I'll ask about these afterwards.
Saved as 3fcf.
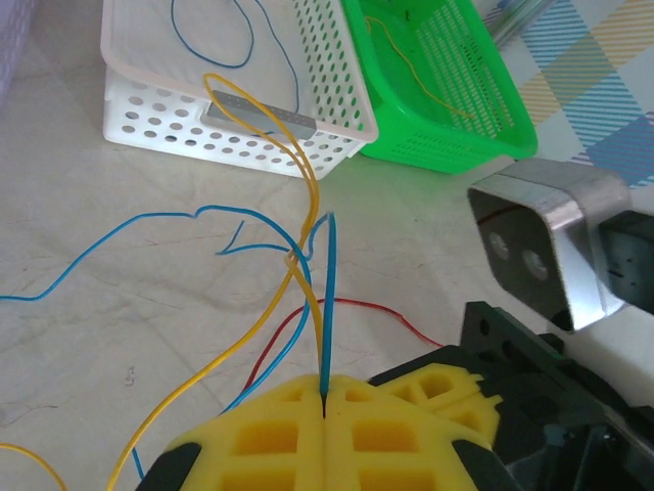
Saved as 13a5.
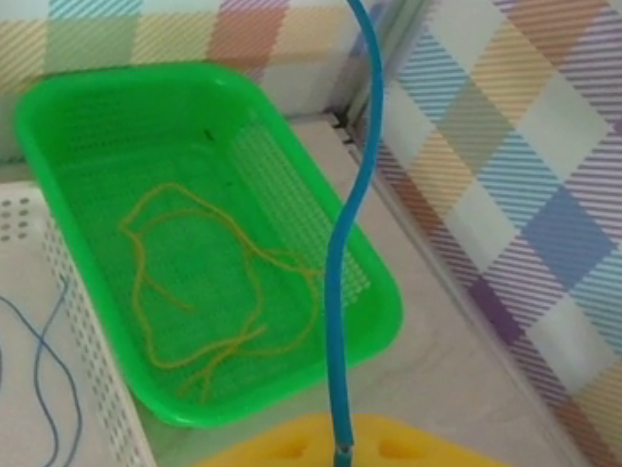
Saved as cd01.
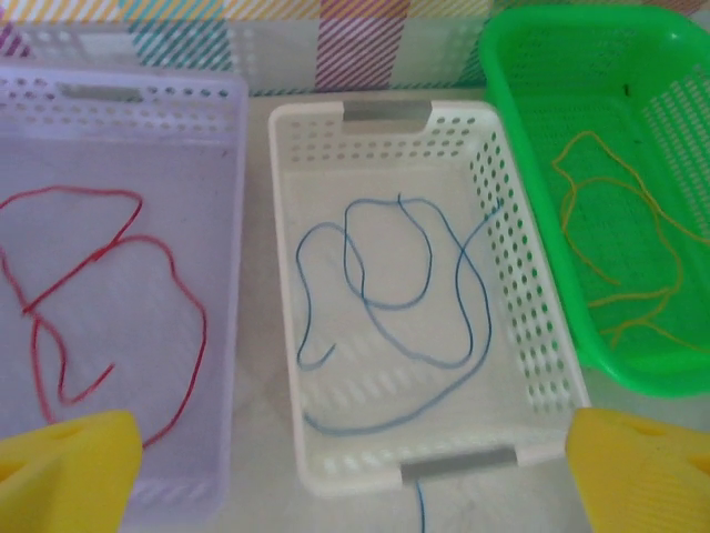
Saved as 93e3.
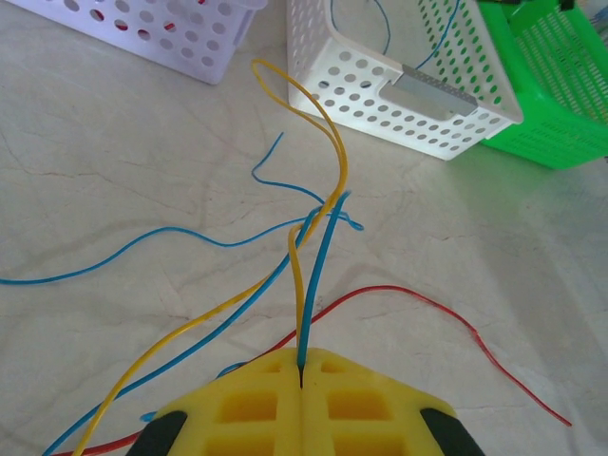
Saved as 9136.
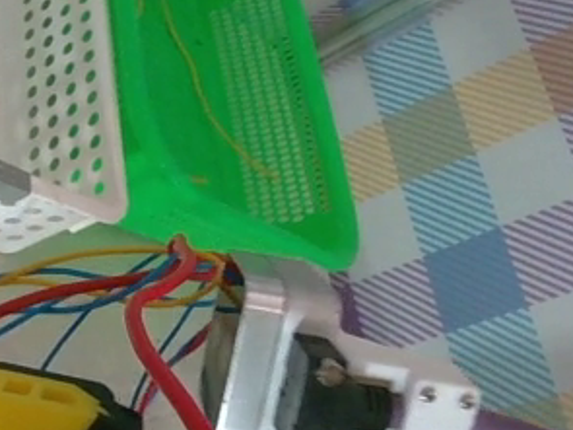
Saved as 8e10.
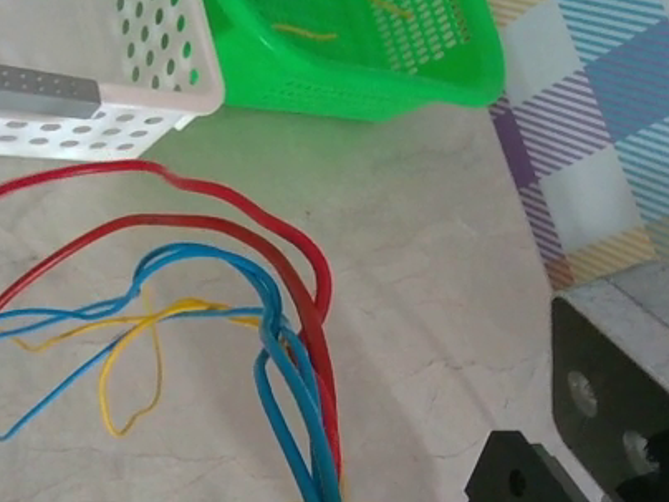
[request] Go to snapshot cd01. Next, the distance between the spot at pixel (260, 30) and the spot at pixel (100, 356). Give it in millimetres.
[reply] 328
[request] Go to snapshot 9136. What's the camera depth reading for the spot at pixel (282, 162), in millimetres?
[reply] 659
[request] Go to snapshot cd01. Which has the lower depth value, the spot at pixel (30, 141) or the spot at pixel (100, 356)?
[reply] spot at pixel (100, 356)
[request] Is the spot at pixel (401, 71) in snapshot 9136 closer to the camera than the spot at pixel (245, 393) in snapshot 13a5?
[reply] No
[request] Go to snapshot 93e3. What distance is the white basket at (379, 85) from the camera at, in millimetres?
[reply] 291
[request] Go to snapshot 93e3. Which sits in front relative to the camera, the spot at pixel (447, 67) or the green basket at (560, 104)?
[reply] green basket at (560, 104)
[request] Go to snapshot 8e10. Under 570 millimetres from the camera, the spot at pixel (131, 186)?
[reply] Yes
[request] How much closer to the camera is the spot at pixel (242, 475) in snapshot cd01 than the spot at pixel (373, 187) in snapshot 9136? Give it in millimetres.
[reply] 550
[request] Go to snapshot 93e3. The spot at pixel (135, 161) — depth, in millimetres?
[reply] 238
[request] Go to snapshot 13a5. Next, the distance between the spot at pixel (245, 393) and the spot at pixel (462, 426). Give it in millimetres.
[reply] 269
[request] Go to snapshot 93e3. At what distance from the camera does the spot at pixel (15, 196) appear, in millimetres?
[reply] 198
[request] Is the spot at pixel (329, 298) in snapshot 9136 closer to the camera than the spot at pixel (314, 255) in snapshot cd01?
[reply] Yes
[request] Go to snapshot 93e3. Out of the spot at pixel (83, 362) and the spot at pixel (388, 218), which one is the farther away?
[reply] spot at pixel (388, 218)
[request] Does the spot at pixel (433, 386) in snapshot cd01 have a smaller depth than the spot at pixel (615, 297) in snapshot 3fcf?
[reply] No
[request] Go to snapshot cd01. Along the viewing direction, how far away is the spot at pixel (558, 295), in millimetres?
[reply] 335
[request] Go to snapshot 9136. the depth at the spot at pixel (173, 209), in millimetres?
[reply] 455
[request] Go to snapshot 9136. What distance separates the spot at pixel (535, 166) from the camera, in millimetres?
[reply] 799
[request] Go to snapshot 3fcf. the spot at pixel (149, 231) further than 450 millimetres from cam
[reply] No
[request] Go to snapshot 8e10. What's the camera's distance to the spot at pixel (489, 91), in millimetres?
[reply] 470
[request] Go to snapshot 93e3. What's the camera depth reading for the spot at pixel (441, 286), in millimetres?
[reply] 317
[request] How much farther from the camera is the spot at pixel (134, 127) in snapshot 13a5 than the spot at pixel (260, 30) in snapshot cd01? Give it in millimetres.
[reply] 333
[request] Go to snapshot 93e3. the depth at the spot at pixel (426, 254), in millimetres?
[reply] 325
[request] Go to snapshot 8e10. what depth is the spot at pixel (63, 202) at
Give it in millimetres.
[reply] 329
